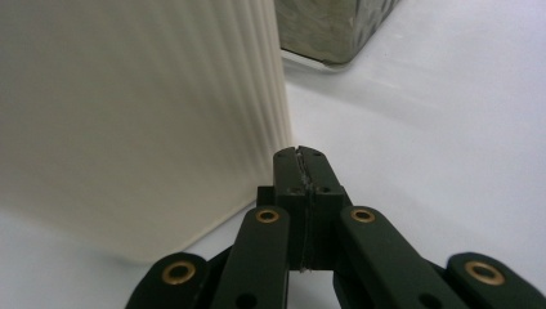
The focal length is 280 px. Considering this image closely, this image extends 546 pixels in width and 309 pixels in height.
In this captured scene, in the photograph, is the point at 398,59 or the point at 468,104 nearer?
the point at 468,104

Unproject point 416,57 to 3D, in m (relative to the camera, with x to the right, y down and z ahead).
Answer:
(0.086, -0.058, 0.164)

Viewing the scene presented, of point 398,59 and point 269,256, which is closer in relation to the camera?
point 269,256

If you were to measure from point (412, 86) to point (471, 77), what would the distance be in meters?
0.031

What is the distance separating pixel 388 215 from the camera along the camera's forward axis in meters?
0.117

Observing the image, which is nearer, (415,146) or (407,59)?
(415,146)

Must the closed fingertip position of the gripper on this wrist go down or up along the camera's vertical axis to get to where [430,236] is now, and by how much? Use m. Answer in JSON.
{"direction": "down", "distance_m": 0.024}

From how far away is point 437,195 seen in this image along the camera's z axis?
119mm

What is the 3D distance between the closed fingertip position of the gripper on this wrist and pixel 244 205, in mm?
24

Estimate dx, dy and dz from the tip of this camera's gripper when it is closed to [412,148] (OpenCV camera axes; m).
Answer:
(0.058, -0.011, 0.020)

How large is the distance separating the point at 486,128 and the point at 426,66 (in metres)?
0.049

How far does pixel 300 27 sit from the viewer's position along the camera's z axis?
0.509ft

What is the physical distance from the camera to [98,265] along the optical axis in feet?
0.410

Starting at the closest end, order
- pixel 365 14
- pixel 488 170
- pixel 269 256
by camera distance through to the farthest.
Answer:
pixel 269 256 → pixel 488 170 → pixel 365 14

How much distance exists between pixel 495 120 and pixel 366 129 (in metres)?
0.060

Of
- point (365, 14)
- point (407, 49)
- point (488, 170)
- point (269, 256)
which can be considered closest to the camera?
point (269, 256)

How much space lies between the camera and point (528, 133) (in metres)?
0.128

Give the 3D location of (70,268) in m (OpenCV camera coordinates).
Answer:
(-0.092, 0.052, 0.127)

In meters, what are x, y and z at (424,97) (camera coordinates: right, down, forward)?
(0.081, -0.031, 0.148)

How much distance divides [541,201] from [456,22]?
4.77 inches

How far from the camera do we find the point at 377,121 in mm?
144

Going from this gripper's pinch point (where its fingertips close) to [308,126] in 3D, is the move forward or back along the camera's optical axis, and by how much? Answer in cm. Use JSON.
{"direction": "forward", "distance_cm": 3.6}

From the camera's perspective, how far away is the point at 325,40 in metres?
0.152

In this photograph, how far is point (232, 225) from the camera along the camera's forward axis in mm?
109

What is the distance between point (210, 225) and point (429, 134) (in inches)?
4.35

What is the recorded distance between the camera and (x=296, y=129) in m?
0.149

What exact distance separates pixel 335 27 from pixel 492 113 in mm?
89
